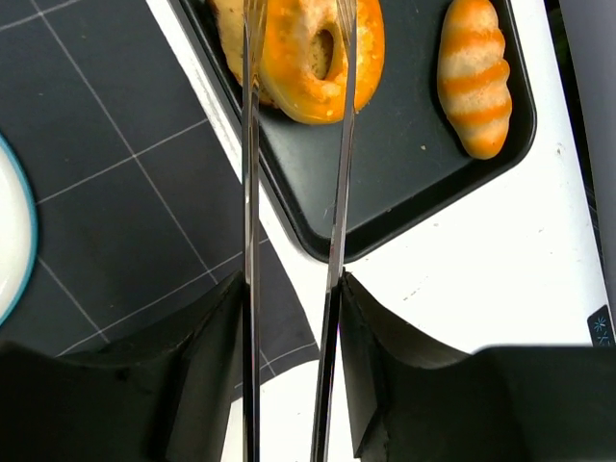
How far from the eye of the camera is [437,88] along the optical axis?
1.033 ft

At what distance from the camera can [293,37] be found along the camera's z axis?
21.9 centimetres

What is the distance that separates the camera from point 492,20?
0.29 meters

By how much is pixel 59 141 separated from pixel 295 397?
0.890 feet

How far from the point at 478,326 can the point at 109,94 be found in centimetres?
38.8

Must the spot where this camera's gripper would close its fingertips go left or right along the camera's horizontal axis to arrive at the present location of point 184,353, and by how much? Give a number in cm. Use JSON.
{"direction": "left", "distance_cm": 1.8}

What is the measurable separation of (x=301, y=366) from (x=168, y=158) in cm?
20.3

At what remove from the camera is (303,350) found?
1.060 ft

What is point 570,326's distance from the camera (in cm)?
43.4

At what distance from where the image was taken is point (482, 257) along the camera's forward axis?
372 millimetres

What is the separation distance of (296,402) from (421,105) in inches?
11.09

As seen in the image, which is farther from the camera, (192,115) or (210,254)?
(210,254)

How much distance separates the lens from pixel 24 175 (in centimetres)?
22.8

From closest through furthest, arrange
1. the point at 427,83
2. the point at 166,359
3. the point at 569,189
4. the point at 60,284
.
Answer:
the point at 166,359
the point at 60,284
the point at 427,83
the point at 569,189

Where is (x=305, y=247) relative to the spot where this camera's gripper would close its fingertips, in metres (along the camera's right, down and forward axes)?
(0.004, -0.008, 0.138)

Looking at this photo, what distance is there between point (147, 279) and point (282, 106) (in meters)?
0.16

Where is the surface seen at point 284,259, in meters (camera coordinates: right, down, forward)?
(-0.019, 0.018, 0.307)

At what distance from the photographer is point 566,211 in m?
0.40

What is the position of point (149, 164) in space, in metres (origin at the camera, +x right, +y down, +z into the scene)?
(-0.110, -0.050, 0.261)

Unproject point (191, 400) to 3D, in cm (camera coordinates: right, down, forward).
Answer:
(-2.5, 3.4, 7.8)

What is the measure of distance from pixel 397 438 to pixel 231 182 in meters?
0.24

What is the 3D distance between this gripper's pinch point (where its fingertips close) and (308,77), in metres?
0.14

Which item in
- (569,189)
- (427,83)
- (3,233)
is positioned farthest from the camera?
(569,189)

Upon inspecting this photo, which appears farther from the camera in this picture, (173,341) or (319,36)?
(319,36)

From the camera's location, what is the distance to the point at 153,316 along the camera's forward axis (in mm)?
281

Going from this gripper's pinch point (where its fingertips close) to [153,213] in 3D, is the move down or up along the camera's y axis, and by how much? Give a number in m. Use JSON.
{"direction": "up", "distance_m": 0.033}

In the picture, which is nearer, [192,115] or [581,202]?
[192,115]
